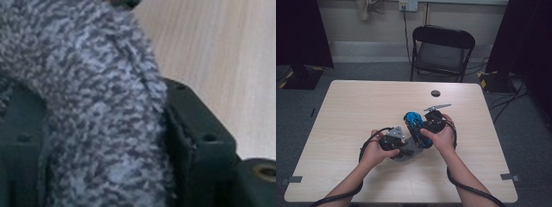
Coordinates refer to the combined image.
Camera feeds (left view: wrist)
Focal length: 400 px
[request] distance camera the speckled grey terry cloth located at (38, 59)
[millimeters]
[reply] 80mm, roughly.
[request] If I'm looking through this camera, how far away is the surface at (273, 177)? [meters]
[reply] I'd say 0.074m.
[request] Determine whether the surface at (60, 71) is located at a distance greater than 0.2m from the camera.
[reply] Nope.
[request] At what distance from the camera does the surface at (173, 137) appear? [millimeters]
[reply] 80mm, roughly.
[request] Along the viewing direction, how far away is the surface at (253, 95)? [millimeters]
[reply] Its depth is about 177mm.
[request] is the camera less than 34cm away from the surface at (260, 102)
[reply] Yep.
